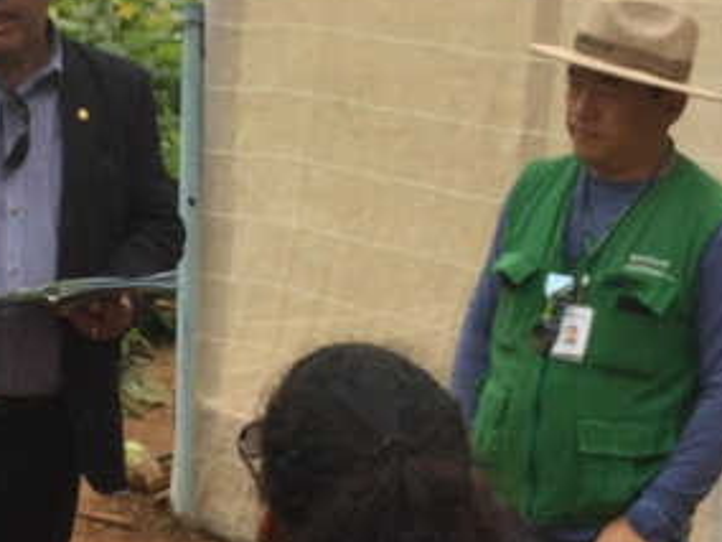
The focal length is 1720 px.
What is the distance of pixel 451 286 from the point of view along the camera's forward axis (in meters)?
4.61

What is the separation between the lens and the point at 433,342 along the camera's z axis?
4.70 metres

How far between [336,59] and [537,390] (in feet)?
6.30

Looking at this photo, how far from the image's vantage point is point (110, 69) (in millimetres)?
3385

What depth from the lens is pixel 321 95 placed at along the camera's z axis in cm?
480

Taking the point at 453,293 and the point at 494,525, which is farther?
the point at 453,293

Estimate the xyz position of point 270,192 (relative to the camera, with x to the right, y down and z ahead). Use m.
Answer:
(-0.26, -0.23, 5.00)

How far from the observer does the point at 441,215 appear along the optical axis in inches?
181

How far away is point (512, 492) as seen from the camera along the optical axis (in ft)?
10.1

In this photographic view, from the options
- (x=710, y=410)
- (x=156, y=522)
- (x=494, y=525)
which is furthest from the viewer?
(x=156, y=522)

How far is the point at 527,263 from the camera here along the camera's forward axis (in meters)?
3.08

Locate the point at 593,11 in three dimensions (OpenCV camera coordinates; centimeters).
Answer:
(41, -45, 306)

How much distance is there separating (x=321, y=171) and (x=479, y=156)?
55 cm

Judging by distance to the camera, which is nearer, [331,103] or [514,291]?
[514,291]

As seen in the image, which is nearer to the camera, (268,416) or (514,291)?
(268,416)

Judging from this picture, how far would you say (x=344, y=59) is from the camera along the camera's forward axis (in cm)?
474

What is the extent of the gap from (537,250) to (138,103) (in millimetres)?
879

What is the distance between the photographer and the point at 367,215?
15.7ft

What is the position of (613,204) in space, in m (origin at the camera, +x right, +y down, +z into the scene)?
(0.44, -0.12, 3.07)

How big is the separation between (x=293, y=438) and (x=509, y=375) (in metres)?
1.05

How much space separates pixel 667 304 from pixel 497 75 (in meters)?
1.58

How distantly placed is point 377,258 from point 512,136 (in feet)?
1.89

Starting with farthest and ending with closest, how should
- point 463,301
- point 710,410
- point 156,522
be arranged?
point 156,522 → point 463,301 → point 710,410
